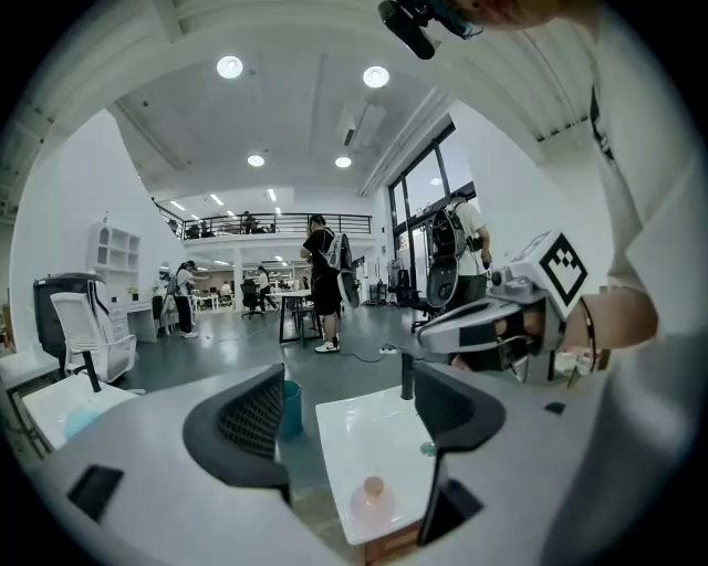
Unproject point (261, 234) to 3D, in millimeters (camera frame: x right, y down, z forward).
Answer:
(-3344, -1737, 5546)

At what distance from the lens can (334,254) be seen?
6.265ft

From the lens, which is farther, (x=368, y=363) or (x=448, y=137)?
(x=448, y=137)

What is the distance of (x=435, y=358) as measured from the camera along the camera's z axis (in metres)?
1.68

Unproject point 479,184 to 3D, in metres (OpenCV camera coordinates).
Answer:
(2.334, -1.821, 2.387)

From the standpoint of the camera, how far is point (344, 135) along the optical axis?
12.404 ft

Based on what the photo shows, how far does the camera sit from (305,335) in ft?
8.81

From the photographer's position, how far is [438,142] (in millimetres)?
3399

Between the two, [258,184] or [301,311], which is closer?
[301,311]

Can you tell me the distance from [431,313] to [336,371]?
191.1 cm

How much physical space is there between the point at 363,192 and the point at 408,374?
24.589 feet

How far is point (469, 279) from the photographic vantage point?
1.42 metres

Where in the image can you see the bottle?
[373,501]

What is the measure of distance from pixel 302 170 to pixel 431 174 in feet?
15.90

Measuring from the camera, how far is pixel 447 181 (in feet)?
11.43

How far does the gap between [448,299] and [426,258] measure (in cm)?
349.9

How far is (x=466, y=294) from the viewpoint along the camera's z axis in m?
1.45

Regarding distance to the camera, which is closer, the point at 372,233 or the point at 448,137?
the point at 448,137
